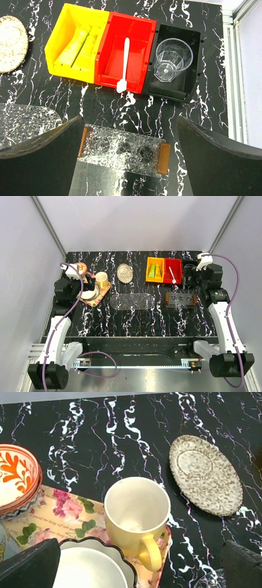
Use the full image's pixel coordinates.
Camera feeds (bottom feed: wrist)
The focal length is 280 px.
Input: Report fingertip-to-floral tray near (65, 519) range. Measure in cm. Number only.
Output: 30.8
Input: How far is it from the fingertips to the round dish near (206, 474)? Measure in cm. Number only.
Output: 38.0
